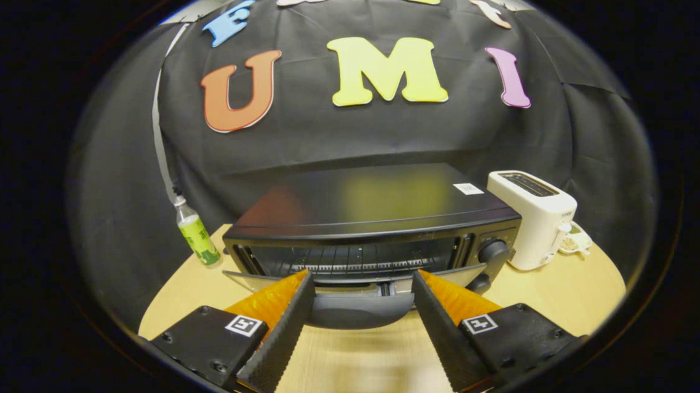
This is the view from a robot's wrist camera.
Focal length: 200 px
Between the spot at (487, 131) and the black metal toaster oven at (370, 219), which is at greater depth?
spot at (487, 131)
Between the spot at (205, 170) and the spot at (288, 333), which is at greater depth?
spot at (205, 170)
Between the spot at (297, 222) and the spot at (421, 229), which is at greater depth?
spot at (297, 222)
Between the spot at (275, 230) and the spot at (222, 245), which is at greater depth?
spot at (222, 245)
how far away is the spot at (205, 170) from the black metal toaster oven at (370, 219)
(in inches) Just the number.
25.6
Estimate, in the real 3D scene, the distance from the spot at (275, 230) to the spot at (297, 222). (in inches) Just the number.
1.0
